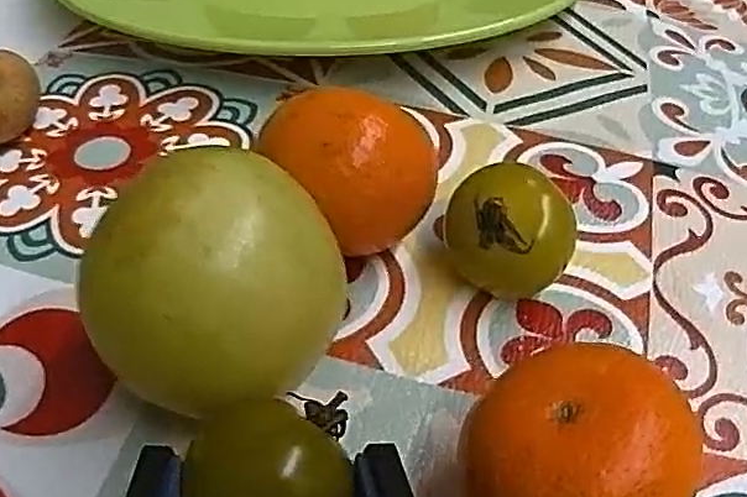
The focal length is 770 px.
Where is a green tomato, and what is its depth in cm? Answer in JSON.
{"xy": [506, 229], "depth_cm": 15.1}
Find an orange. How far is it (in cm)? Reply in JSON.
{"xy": [581, 446], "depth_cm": 10.5}
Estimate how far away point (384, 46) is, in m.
0.203
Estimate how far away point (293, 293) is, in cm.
12.5
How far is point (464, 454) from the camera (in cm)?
12.0
